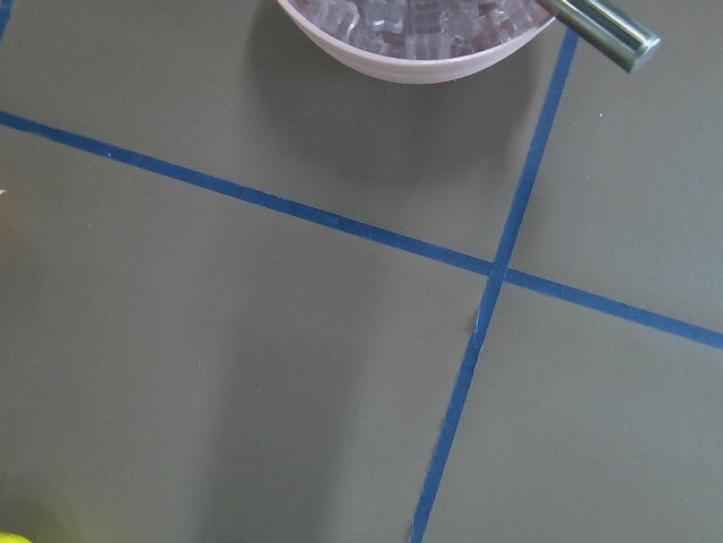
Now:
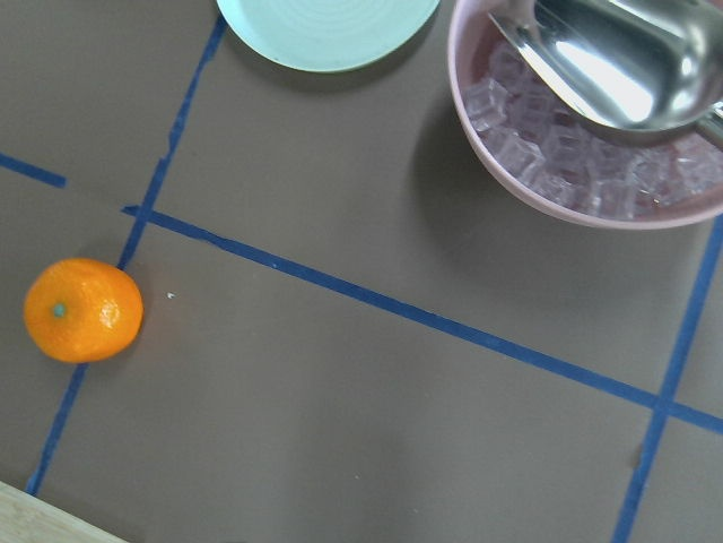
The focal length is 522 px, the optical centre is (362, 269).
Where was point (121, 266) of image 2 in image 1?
out of view
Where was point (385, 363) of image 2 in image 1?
[226, 248]
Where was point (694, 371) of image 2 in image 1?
[527, 237]
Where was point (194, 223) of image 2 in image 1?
[24, 115]
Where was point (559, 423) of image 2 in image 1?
[399, 296]
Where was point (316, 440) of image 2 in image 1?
[159, 329]
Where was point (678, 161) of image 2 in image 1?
[492, 11]
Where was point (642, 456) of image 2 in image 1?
[478, 322]
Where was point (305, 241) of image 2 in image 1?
[140, 128]
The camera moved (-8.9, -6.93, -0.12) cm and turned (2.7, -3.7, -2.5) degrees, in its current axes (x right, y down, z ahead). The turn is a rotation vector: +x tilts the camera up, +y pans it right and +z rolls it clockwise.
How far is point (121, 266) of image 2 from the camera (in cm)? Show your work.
Match in image 1: out of view, so can't triangulate
Depth by eye ~ 40.8 cm
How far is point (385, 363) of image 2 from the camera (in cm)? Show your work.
Match in image 1: (226, 248)
Lens distortion: small
With the camera's turn undone = (226, 248) rotated by (-2.7, 3.7, 2.5) degrees = (262, 268)
Disparity in x = 262 - 385 = -123 px
Pixels from centre = 262 - 362 = -100 px
Depth = (focal length * move right - pixels from centre * move ahead) / disparity = (522 * (-8.9) - (-100) * (-0.12)) / (-123) = (-4645.8 - 12) / (-123) = -4657.8 / (-123) = 37.9 cm
